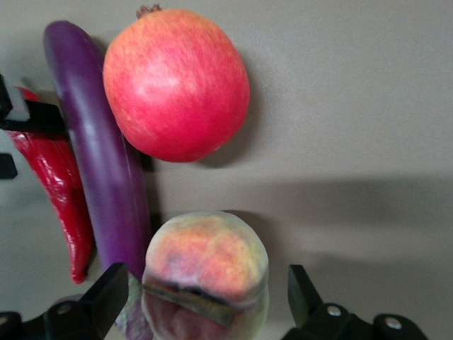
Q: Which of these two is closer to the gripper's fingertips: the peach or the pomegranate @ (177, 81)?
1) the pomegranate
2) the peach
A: 2) the peach
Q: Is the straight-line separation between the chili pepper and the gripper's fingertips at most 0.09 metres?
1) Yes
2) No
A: 2) No
